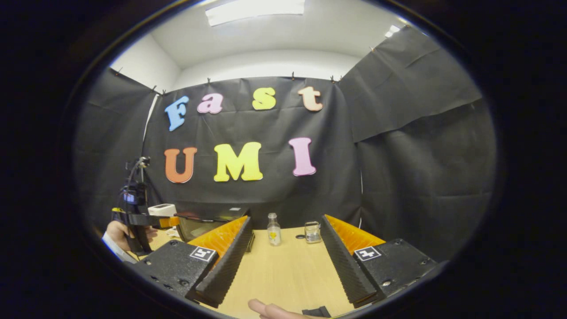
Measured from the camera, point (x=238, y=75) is 1.058 m away.
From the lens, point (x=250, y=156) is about 0.963 m away.
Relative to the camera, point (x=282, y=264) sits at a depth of 0.401 m.
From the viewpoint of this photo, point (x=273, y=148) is 0.978 m away.
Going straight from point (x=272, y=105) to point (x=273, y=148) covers 0.393 m.
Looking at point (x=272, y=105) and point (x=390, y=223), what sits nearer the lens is point (x=390, y=223).
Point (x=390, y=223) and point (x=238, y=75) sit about 1.800 m from each other.
